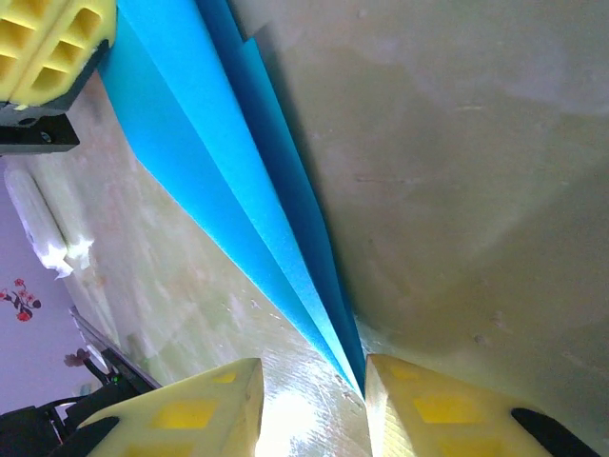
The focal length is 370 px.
Q: lateral offset of the plane at 239,190 from the end effector's fingertips.

Left by 2.1 cm

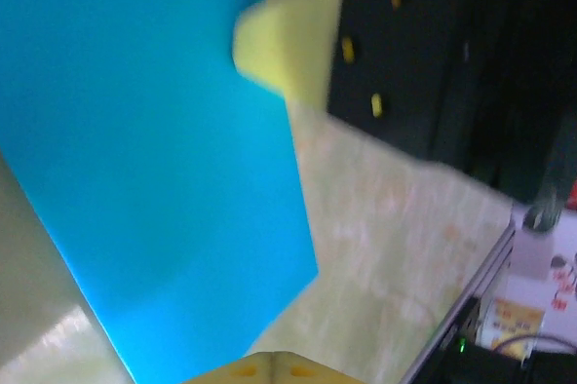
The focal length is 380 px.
Q: lateral offset of the paper at 152,190 from the end effector's fingertips.

Left by 3.6 cm

